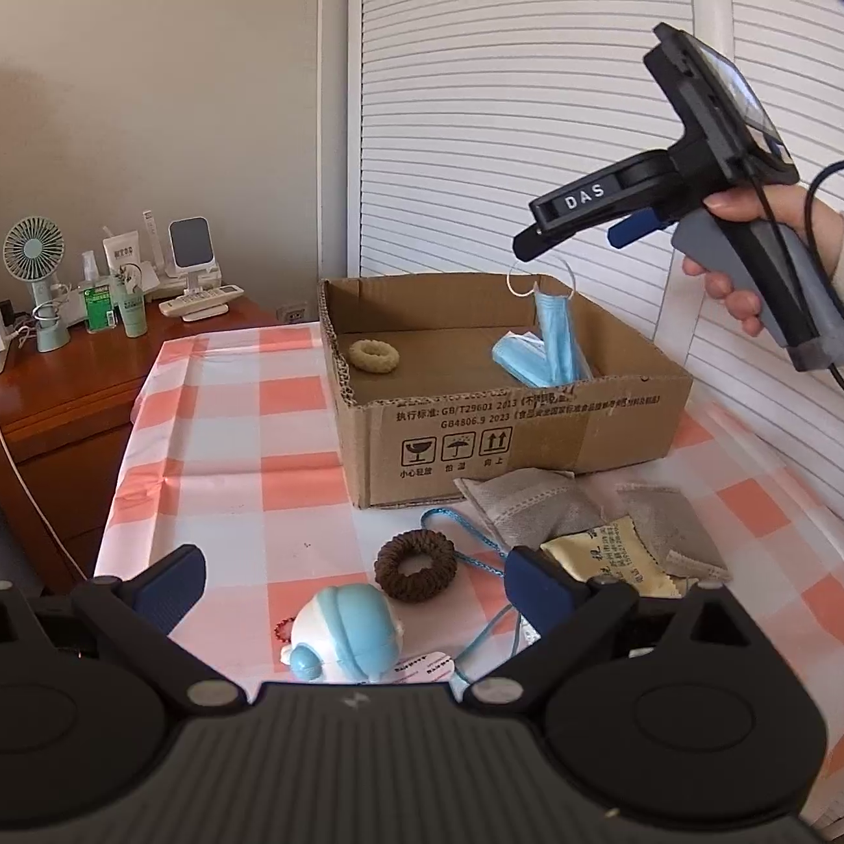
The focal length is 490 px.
### Now determine: the small fan or the blue-and-white toy, which is farther from the camera?
the small fan

### Does the brown scrunchie measure less than 80 mm from side to side? Return a boolean.
true

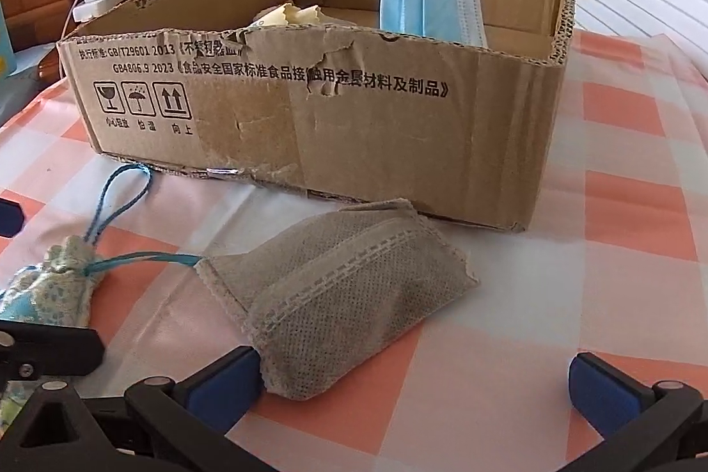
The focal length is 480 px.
### Does the grey pouch measure less than 22 mm from side to side? Return a boolean.
false

